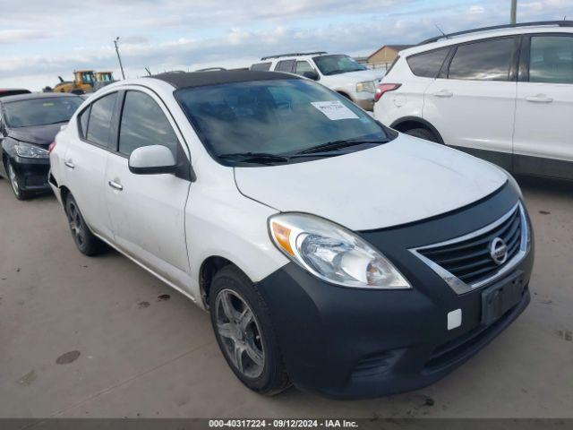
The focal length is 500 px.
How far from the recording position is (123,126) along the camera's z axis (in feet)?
12.1

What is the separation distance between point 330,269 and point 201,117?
1418 millimetres

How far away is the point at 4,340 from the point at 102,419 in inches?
53.2

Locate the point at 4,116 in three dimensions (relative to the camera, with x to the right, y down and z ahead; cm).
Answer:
(-452, -158, 802)

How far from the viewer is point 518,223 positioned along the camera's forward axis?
2.62 metres

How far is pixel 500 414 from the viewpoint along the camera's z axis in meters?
2.36

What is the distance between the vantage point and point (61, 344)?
11.0 feet

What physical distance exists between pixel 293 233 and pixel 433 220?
2.07 feet

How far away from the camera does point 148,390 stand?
2785 millimetres

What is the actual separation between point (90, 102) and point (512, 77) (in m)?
4.09

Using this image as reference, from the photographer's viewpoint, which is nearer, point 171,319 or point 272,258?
point 272,258

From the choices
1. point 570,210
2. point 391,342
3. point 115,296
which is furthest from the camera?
point 570,210

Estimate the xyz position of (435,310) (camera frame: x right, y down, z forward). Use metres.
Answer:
(0.62, 0.40, 2.09)

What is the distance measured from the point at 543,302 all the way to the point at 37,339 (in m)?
3.40

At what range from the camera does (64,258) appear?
16.3ft

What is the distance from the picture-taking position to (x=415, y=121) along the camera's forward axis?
19.3 feet

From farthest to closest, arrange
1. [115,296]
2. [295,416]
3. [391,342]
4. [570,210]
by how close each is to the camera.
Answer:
[570,210]
[115,296]
[295,416]
[391,342]

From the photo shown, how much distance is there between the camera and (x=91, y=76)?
41.4 metres

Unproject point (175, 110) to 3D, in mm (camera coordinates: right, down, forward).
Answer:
(-679, -641, 3078)

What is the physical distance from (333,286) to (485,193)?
1.02m

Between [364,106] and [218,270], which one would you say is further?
[364,106]

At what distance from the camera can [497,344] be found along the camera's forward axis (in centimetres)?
287
